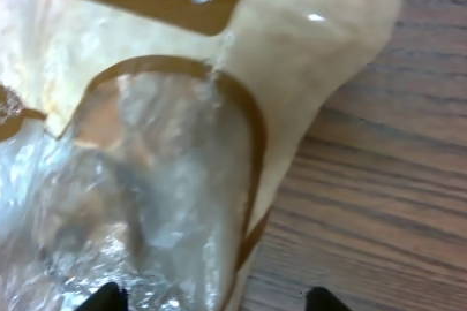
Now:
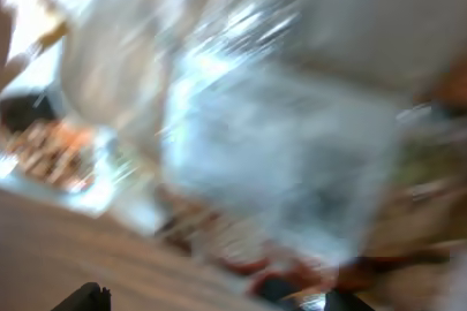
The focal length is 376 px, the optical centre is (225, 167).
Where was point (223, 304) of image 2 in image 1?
out of view
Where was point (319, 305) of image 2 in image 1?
out of view
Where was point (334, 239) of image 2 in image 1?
out of view
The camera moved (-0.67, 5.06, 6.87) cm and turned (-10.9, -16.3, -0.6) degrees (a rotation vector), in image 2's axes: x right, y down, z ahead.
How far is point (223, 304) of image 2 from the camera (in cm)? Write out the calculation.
Match in image 1: out of view, so can't triangulate
Depth ≈ 15.1 cm
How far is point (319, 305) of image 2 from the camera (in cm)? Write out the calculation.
Match in image 1: out of view, so can't triangulate
Depth ≈ 10.4 cm
